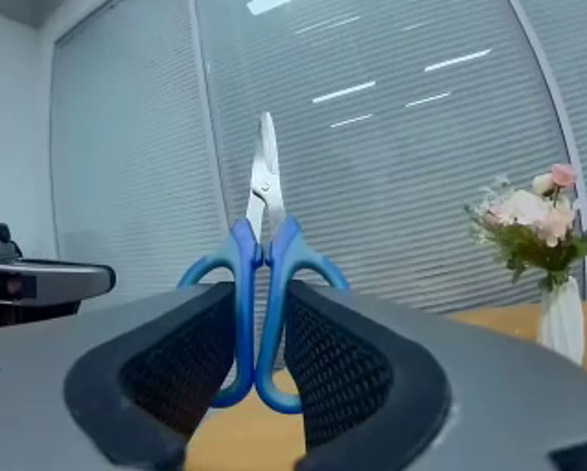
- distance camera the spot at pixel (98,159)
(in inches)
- 42.6 inches
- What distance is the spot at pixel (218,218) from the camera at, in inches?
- 37.6 inches
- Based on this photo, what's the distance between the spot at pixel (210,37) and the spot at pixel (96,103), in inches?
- 27.6 inches
